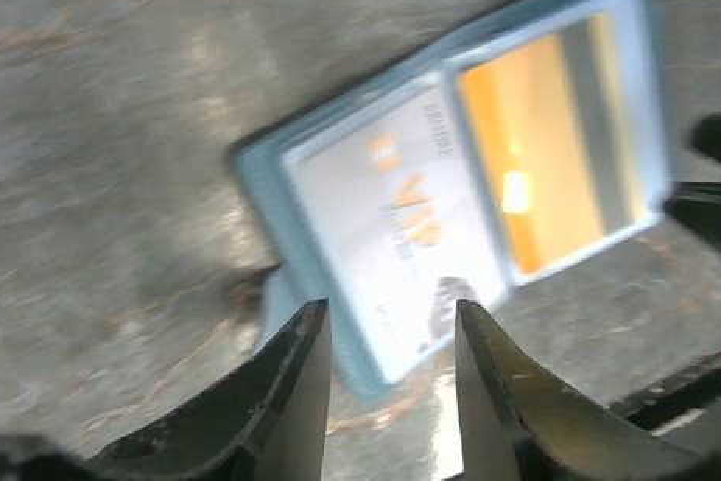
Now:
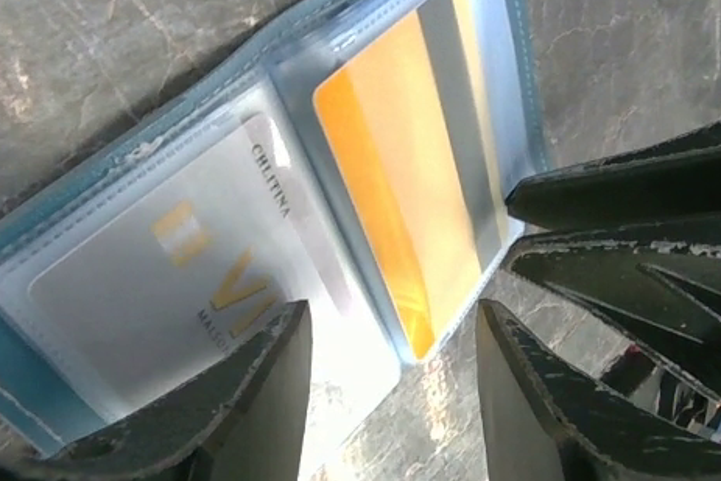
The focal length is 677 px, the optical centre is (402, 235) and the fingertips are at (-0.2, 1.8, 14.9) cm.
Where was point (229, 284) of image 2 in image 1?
[405, 192]
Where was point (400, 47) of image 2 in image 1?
[534, 57]
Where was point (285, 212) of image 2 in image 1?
[445, 152]
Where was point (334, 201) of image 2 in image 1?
[475, 152]
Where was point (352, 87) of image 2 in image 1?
[491, 78]
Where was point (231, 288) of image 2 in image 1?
[406, 195]
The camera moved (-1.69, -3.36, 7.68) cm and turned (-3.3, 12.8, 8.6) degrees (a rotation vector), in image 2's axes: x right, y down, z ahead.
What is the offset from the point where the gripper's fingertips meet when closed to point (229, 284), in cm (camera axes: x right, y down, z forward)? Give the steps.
In image 1: (405, 192)
Lens distortion: small
Without the rotation = (405, 192) rotated by (3.3, -12.8, -8.6) degrees = (242, 163)
Parallax in y = 163 - 284 = -121 px
Pixels from centre = 163 - 235 = -72 px
Depth = (focal length × move down - pixels from centre × move ahead) / parallax = (677 × (-3.36) - (-72) × 7.68) / (-121) = (-2274.72 - (-552.96)) / (-121) = -1721.76 / (-121) = 14.2 cm
Right of the camera = (x - centre x) × depth / focal length = (229 - 402) × 14.2 / 677 = -3.6 cm
Down from the camera = (y - centre y) × depth / focal length = (284 - 235) × 14.2 / 677 = 1.0 cm
Offset = (right, down, depth) - fingertips = (-3.6, 1.0, 14.2) - (-0.2, 1.8, 14.9) = (-3.4, -0.8, -0.7) cm
Between the fingers? maybe
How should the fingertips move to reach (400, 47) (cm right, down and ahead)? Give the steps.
In image 1: (534, 57)
Lens distortion: small
Without the rotation = (534, 57) rotated by (3.3, -12.8, -8.6) degrees = (352, 11)
Parallax in x = 352 - 400 = -48 px
Pixels from centre = 352 - 402 = -50 px
Depth = (focal length × move right - pixels from centre × move ahead) / parallax = (677 × (-1.69) - (-50) × 7.68) / (-48) = (-1144.13 - (-384)) / (-48) = -760.13 / (-48) = 15.8 cm
Right of the camera = (x - centre x) × depth / focal length = (400 - 402) × 15.8 / 677 = 0.0 cm
Down from the camera = (y - centre y) × depth / focal length = (47 - 235) × 15.8 / 677 = -4.4 cm
Offset = (right, down, depth) - fingertips = (0.0, -4.4, 15.8) - (-0.2, 1.8, 14.9) = (0.2, -6.2, 0.9) cm
Between the fingers? no
